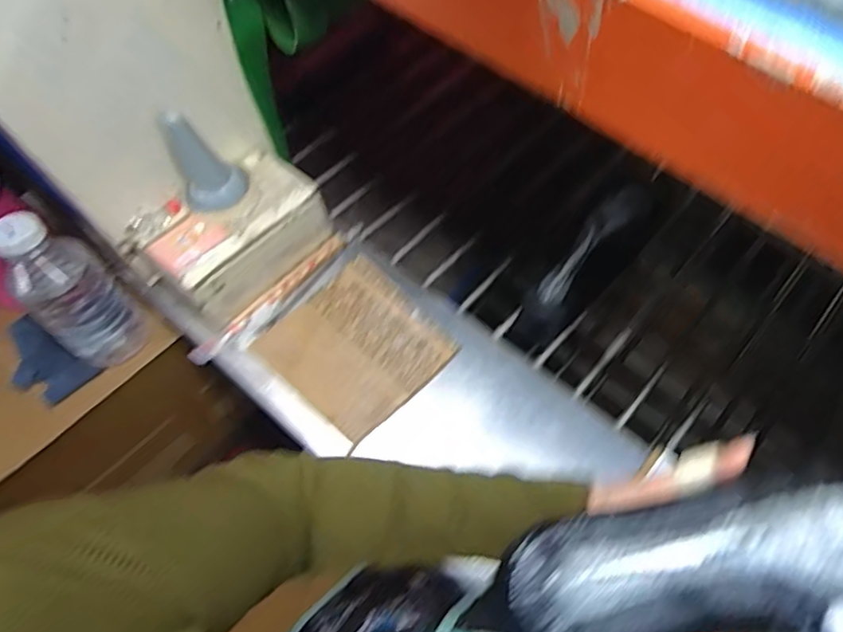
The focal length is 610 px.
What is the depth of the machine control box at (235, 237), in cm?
76.3
